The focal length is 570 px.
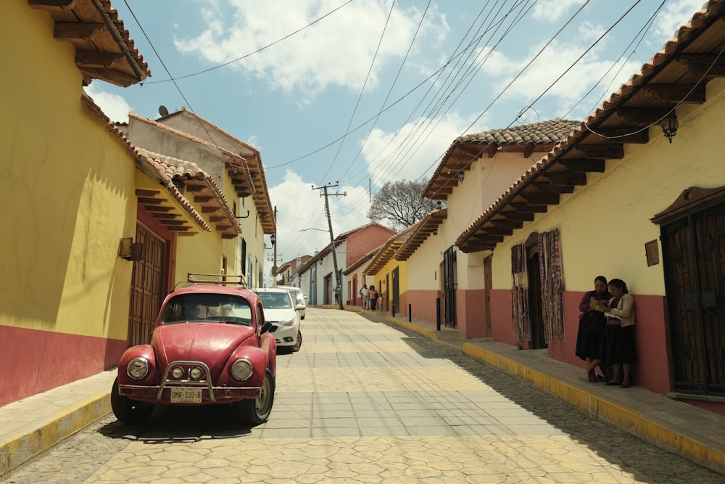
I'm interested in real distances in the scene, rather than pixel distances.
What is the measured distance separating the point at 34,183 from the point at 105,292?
2.74 metres

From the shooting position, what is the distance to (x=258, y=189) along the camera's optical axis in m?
25.1

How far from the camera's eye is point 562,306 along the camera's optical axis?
10.4m

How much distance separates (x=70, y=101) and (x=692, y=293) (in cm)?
780

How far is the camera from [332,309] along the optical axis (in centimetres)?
4438

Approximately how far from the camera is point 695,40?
4992 millimetres

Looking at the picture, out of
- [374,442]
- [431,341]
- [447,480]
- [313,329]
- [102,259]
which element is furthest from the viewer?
[313,329]

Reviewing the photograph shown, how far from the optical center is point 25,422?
5.09 meters

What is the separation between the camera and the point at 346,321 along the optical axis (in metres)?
25.7

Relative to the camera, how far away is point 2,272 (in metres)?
5.65

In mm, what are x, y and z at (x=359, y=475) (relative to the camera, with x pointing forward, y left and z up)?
(4441, 20, -1819)

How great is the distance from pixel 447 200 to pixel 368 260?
782 inches

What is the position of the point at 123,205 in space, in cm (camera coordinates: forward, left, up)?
(920, 385, 58)

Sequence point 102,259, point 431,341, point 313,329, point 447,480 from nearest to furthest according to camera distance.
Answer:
point 447,480, point 102,259, point 431,341, point 313,329

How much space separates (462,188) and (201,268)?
8225mm

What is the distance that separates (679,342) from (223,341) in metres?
5.28

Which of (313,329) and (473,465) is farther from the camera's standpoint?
(313,329)

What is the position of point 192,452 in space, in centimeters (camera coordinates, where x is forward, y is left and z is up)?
(511, 152, -189)

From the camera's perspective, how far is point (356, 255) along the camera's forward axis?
166 ft

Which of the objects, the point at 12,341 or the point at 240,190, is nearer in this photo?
the point at 12,341

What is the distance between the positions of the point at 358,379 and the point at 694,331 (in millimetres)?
5020

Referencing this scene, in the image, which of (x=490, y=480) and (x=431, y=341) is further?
(x=431, y=341)

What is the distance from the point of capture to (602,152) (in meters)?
7.85
